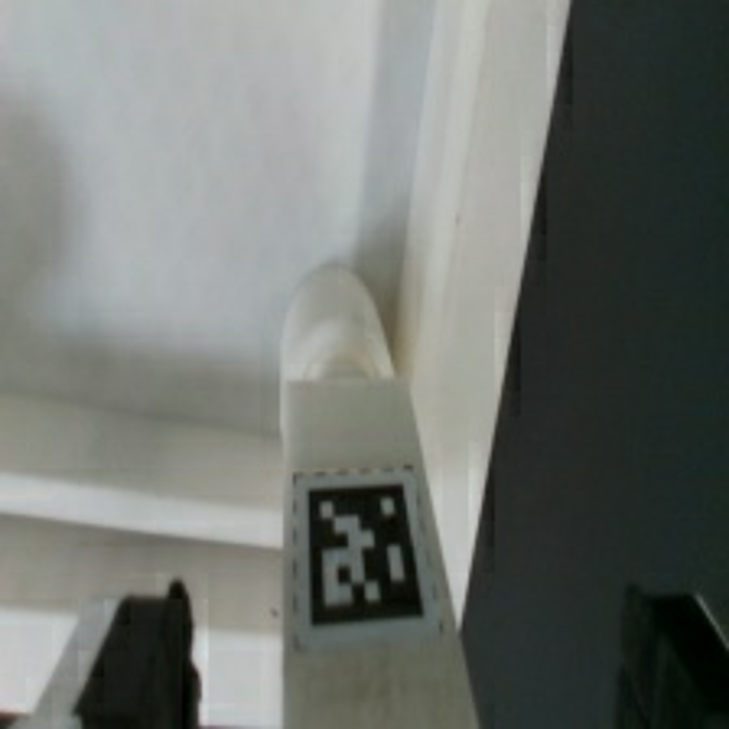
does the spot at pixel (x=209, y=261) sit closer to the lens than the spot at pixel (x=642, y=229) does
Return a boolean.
True

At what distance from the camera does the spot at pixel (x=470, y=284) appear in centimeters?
14.0 cm

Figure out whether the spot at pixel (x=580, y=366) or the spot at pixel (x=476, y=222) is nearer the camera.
The spot at pixel (x=476, y=222)

